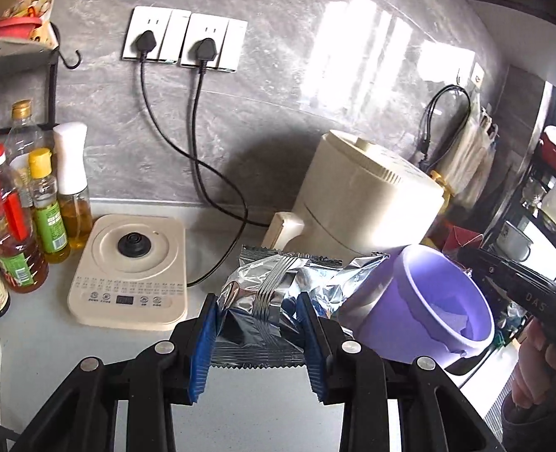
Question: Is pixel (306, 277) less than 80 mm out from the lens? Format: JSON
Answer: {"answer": false}

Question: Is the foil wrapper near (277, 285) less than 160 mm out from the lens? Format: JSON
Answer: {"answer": true}

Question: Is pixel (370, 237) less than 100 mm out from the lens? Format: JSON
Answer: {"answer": false}

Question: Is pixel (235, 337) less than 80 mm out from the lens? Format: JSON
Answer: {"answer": false}

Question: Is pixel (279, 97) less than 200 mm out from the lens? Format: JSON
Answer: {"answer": false}

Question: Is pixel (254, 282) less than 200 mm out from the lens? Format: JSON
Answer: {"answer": true}

